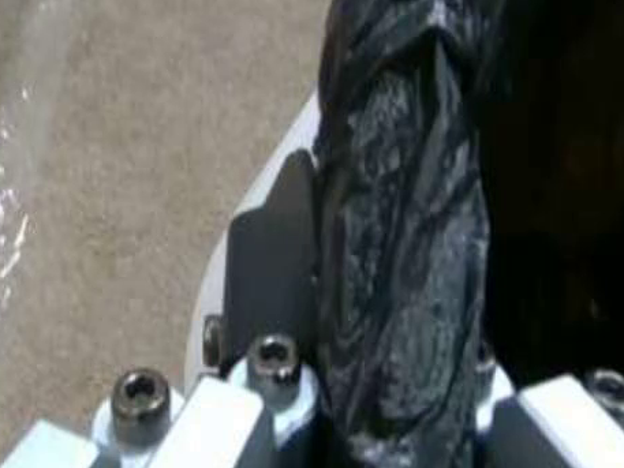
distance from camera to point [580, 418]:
8 centimeters
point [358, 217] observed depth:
9 centimeters
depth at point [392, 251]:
9 centimeters
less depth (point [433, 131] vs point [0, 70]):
Point [433, 131]
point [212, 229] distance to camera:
59 centimeters
